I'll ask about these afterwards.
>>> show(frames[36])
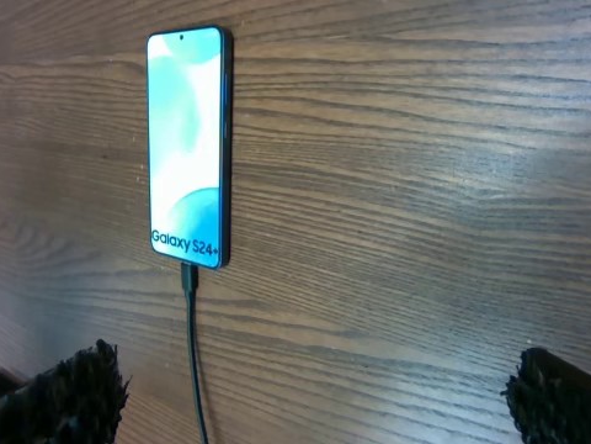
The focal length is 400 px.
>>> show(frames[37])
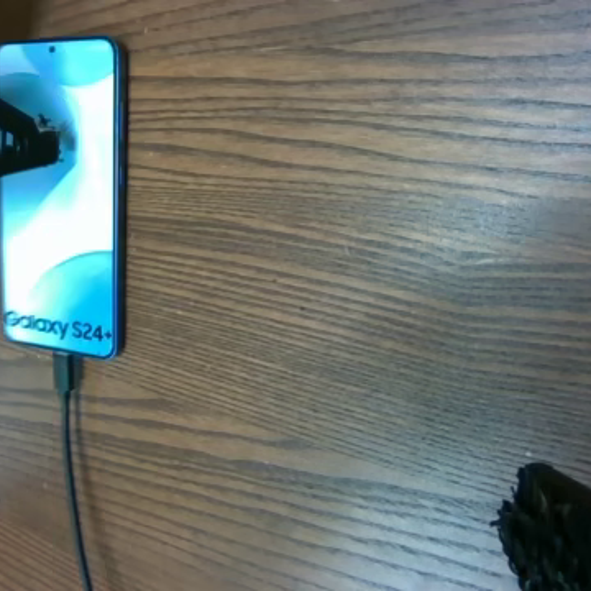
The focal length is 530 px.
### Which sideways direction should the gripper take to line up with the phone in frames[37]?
left

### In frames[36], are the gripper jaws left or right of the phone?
right

